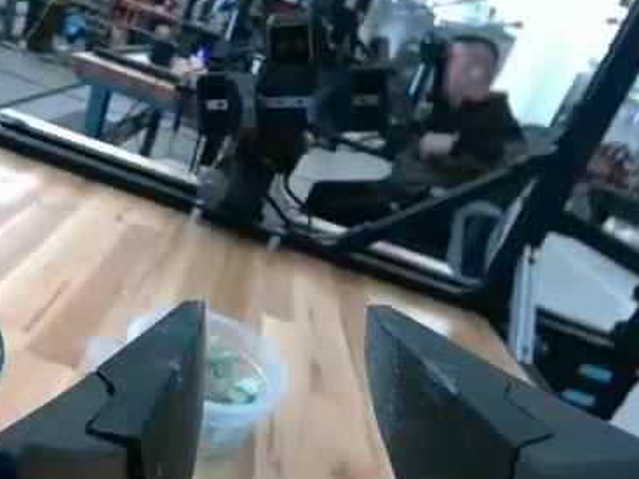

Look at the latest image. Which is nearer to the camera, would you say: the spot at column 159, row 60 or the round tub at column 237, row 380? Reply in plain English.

I'd say the round tub at column 237, row 380.

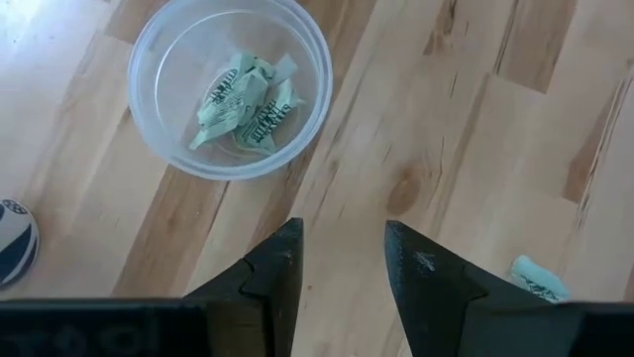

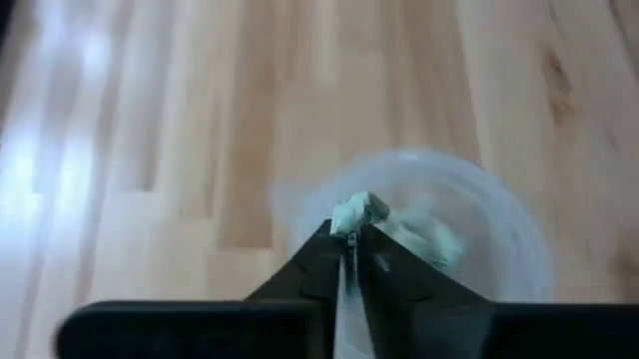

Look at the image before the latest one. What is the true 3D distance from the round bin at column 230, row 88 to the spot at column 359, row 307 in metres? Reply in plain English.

They're about 0.16 m apart.

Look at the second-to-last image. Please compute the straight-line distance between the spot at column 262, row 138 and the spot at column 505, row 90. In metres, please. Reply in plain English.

The distance is about 0.17 m.

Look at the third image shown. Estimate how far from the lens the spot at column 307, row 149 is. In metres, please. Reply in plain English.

It's about 0.22 m away.

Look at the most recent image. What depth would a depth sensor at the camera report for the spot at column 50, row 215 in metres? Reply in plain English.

0.25 m, roughly.

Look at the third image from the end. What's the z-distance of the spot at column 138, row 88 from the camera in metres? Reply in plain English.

Depth: 1.86 m.

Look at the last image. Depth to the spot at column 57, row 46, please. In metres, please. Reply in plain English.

0.30 m, roughly.

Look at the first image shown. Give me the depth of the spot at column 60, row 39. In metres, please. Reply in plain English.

4.02 m.

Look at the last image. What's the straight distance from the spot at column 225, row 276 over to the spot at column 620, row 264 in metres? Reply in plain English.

It comes to 0.23 m.

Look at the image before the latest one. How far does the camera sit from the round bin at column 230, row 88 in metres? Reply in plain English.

Close to 0.21 m.

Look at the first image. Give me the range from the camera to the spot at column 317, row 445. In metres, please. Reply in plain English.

Estimated at 0.40 m.

